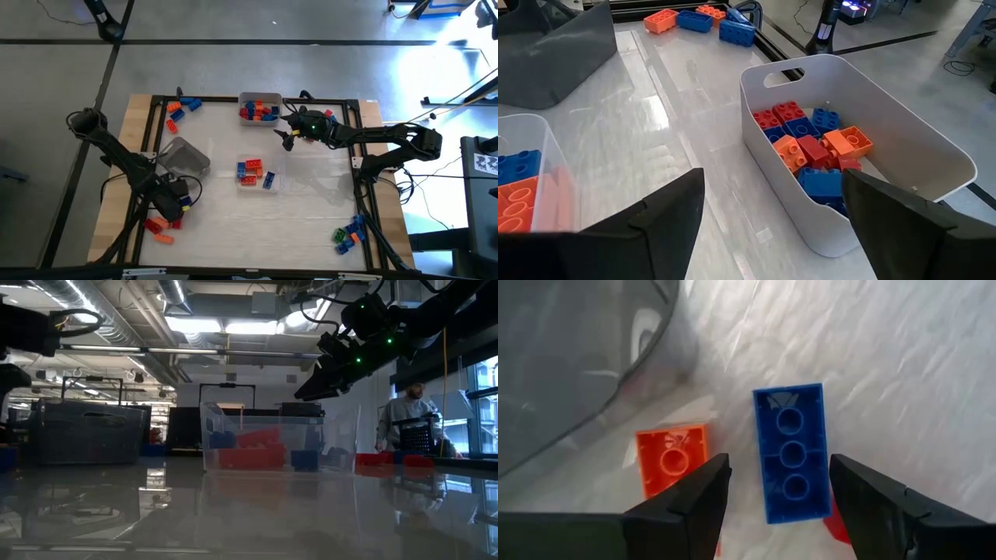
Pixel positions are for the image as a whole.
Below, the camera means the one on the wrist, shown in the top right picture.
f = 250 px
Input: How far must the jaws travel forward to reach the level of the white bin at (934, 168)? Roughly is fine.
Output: 11 centimetres.
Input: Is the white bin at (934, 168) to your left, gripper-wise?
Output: Nope.
